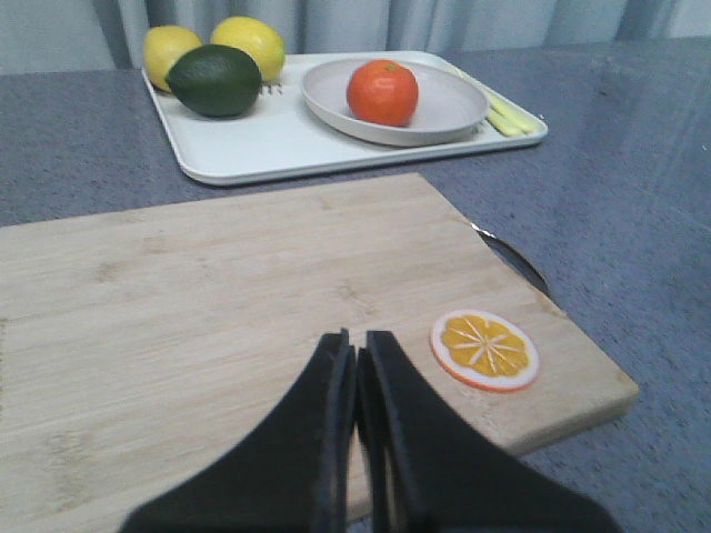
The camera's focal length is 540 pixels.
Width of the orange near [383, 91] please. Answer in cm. 6.7
